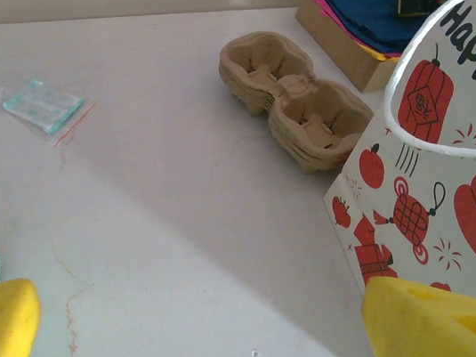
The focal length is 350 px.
> Along the gripper's pointing direction, how far is the fingertip plane from the bag seen at column 402, row 201?
A: 16 cm
B: 33 cm
C: 8 cm
D: 69 cm
A
> Along the gripper's pointing direction, would the brown cup carrier lie beyond a 87 cm advance?
A: Yes
B: No
B
> Is the brown cup carrier located at the right of the gripper, in this picture?
A: Yes
B: No
A
